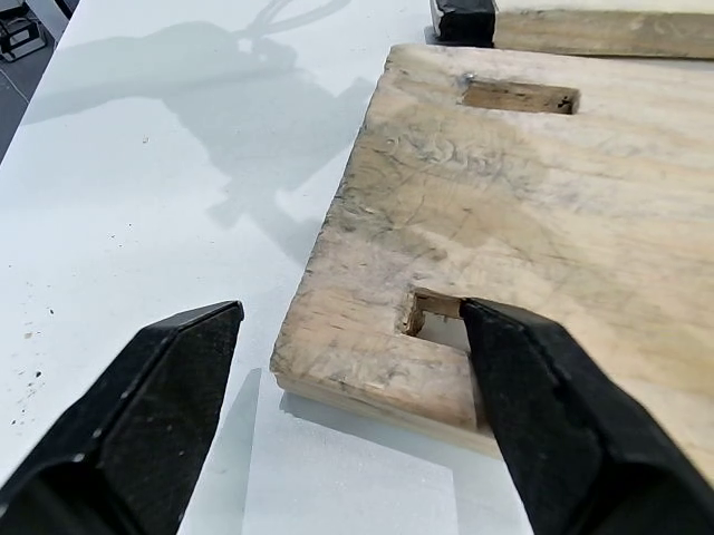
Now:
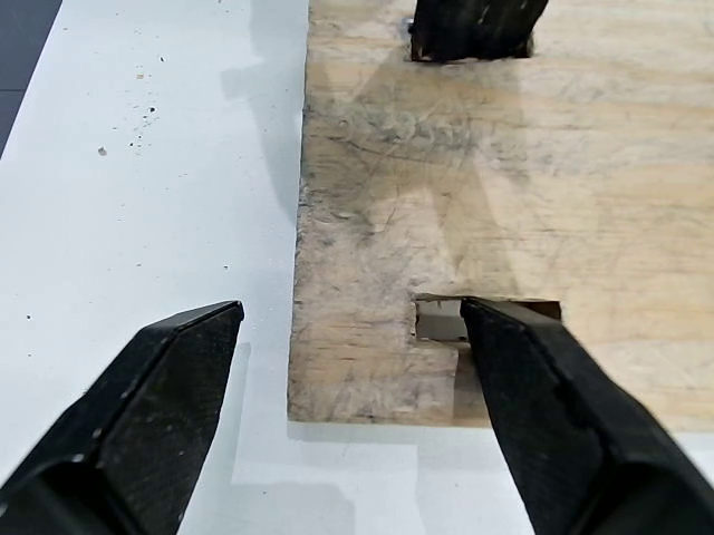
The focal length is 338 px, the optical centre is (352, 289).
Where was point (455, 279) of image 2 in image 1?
moved
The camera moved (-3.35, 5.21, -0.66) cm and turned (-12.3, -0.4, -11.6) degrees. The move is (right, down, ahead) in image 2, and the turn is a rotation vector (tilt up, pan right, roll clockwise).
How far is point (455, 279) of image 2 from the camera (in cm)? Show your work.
In image 1: it moved, so can't triangulate
Depth by eye ≈ 10.9 cm
